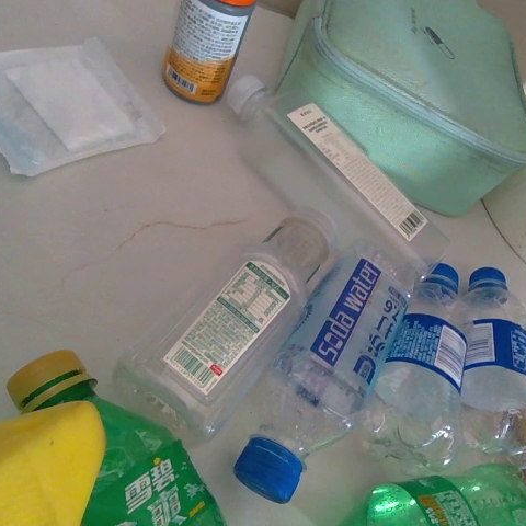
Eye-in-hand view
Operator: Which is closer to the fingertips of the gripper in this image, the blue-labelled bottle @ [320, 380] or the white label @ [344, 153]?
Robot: The blue-labelled bottle.
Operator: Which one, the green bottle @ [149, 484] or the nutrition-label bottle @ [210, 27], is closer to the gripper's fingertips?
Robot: The green bottle.
